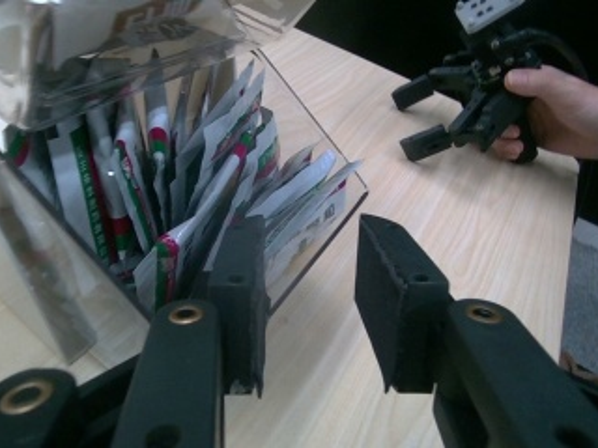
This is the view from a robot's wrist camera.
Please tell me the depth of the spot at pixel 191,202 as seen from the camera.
15 centimeters
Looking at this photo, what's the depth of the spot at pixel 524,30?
33 centimeters
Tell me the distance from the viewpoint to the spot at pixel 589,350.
122 centimeters
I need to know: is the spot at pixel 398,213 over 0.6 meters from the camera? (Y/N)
N
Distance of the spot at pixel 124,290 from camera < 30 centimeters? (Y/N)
Y
